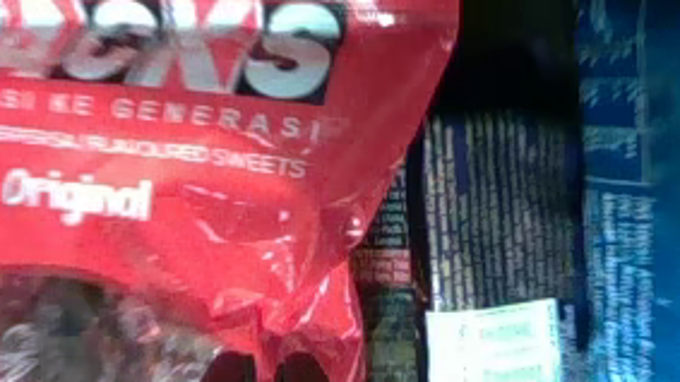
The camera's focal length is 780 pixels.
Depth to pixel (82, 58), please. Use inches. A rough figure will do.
That's 5 inches.

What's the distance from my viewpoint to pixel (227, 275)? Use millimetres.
About 118 millimetres from the camera.

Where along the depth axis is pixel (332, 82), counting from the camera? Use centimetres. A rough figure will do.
That's 12 centimetres.

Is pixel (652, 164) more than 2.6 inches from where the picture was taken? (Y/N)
Y

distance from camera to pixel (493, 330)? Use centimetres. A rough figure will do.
That's 14 centimetres.

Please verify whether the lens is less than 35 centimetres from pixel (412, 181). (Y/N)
Y

